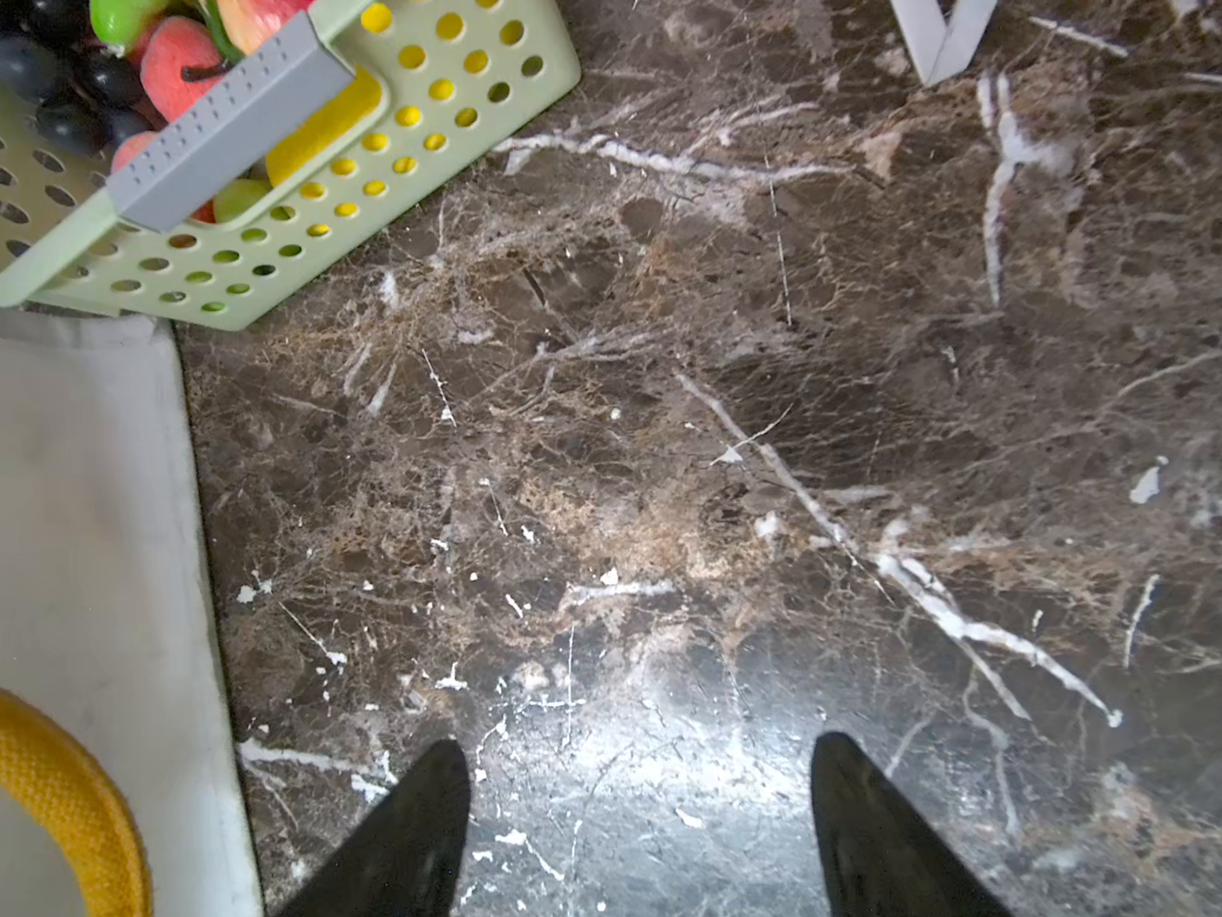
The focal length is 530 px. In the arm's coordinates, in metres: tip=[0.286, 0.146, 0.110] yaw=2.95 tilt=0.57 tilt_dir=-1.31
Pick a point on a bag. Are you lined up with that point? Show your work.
Bag: pixel (39, 487)
Going straight down, the gripper lands at: (712, 622)
Offset right in the image ~ -0.269 m
Offset up in the image ~ 0.048 m
Image right, in the arm's axes = (cos(yaw), sin(yaw)) = (cos(2.95), sin(2.95)) = (-0.982, 0.190)
Image up, in the arm's axes = (-sin(yaw), cos(yaw)) = (-0.190, -0.982)
Move = offset right * image right + offset up * image up = -0.269 * (-0.982, 0.190) + 0.048 * (-0.190, -0.982) = (0.255, -0.098) m
New position = tip + move = (0.286, 0.146) + (0.255, -0.098) = (0.541, 0.048) m
Length of the move = sqrt(0.255**2 + (-0.098)**2) = 0.273 m
Lined up (within 0.02 m)? 0.273 >= 0.02, so no
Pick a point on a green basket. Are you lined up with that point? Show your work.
Green basket: pixel (451, 130)
Going straight down, the gripper lands at: (712, 622)
Offset right in the image ~ -0.090 m
Offset up in the image ~ 0.169 m
Image right, in the arm's axes = (cos(yaw), sin(yaw)) = (cos(2.95), sin(2.95)) = (-0.982, 0.190)
Image up, in the arm's axes = (-sin(yaw), cos(yaw)) = (-0.190, -0.982)
Move = offset right * image right + offset up * image up = -0.090 * (-0.982, 0.190) + 0.169 * (-0.190, -0.982) = (0.056, -0.183) m
New position = tip + move = (0.286, 0.146) + (0.056, -0.183) = (0.342, -0.037) m
Length of the move = sqrt(0.056**2 + (-0.183)**2) = 0.191 m
Lined up (within 0.02 m)? 0.191 >= 0.02, so no
